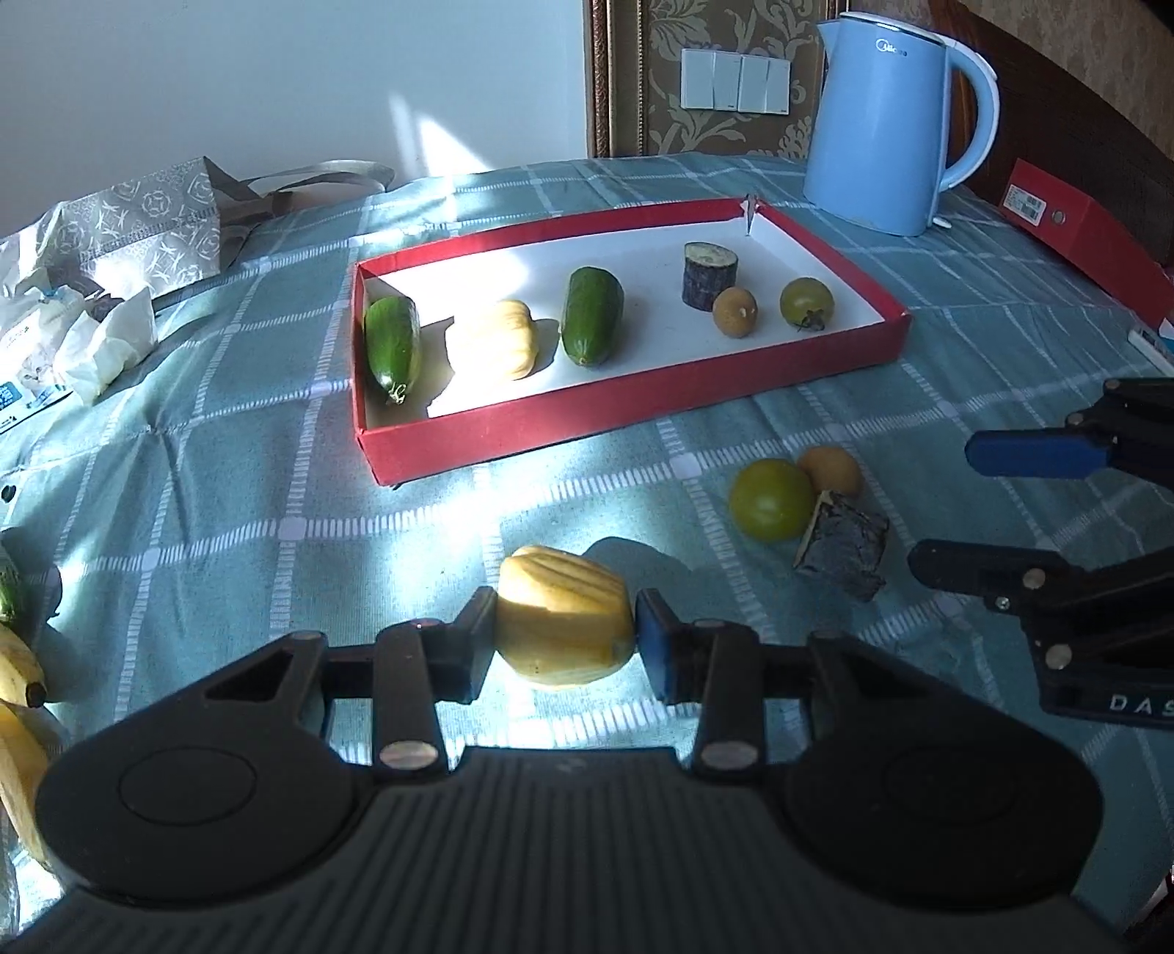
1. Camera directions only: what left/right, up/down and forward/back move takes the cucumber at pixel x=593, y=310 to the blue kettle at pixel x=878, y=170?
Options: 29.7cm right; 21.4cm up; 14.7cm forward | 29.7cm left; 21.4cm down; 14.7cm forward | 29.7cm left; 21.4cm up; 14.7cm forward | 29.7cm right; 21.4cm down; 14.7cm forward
29.7cm right; 21.4cm up; 14.7cm forward
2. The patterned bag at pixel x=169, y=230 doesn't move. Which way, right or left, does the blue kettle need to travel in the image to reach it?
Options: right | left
left
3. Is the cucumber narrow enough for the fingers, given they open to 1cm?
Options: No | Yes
No
